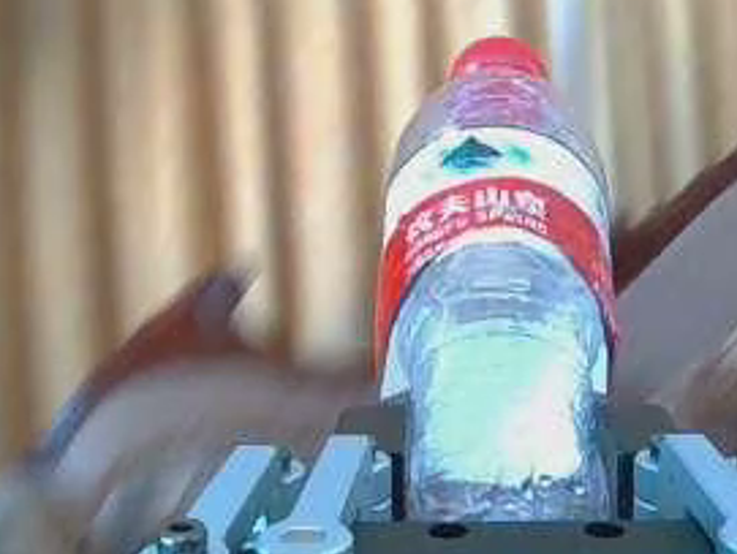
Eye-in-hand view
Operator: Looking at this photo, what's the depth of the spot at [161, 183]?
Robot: 187 cm
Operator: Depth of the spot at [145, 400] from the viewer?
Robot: 144 cm
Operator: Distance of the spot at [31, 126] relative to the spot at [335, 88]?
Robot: 52 cm
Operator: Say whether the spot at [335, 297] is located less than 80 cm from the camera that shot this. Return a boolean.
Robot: false
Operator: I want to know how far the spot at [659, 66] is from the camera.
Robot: 187 cm
